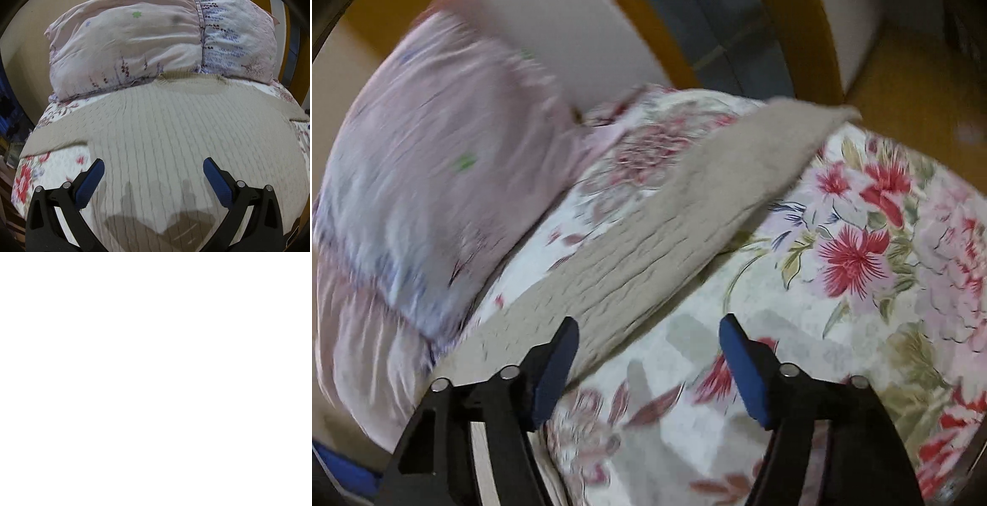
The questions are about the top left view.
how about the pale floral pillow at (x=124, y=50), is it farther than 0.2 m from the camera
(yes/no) Yes.
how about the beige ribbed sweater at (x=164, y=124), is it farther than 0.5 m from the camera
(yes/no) No.
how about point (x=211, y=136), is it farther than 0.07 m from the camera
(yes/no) Yes.
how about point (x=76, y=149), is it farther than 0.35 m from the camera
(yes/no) No.
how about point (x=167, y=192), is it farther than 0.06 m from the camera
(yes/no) Yes.
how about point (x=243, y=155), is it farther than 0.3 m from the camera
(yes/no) No.
